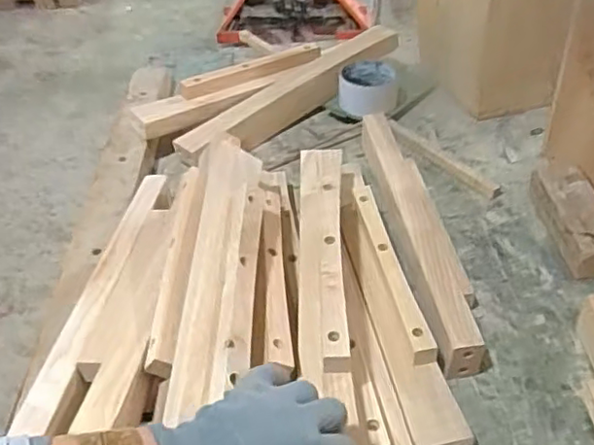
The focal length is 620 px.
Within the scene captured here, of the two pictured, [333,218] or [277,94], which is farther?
[277,94]

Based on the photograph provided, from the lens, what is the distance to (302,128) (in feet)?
2.91

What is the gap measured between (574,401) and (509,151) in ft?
1.26

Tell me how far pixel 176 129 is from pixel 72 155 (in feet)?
5.04

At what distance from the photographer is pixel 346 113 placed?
2.903 feet

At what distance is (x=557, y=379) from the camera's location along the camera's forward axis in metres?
0.56

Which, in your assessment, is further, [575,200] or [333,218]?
[575,200]

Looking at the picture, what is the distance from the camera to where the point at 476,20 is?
841 mm

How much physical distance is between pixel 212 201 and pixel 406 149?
0.34 metres

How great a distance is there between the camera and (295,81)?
89.1 centimetres

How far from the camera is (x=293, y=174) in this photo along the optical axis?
2.656ft

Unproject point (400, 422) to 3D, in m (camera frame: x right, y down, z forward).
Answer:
(0.083, 0.160, 0.496)

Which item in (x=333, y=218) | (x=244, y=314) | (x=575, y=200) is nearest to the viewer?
(x=244, y=314)

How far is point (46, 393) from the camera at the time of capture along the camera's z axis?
45.6 cm

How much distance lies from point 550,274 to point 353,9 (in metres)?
2.25

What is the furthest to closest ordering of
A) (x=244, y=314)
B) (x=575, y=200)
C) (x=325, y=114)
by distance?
1. (x=325, y=114)
2. (x=575, y=200)
3. (x=244, y=314)

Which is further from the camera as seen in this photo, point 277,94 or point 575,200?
point 277,94

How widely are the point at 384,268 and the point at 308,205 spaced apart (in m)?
0.10

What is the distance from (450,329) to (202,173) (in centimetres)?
28.3

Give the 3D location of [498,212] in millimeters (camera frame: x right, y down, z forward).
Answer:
(238, -12, 732)

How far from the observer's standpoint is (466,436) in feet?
1.60

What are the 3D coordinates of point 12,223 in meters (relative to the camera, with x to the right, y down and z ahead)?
(-0.918, 0.005, 1.999)

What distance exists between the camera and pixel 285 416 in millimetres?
365
